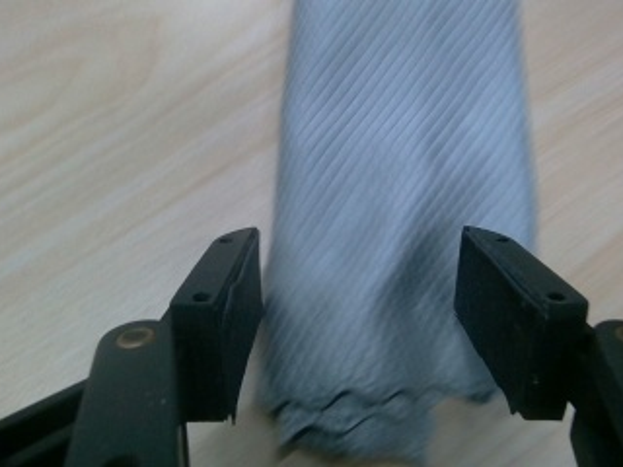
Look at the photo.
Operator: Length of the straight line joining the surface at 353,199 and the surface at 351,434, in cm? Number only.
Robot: 5.2
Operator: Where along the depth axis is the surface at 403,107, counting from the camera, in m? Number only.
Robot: 0.106
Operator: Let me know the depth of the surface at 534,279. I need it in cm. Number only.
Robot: 7.3
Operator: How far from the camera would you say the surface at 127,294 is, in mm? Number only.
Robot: 119
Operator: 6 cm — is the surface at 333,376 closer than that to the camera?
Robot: No.
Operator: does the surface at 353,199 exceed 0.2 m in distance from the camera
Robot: No.
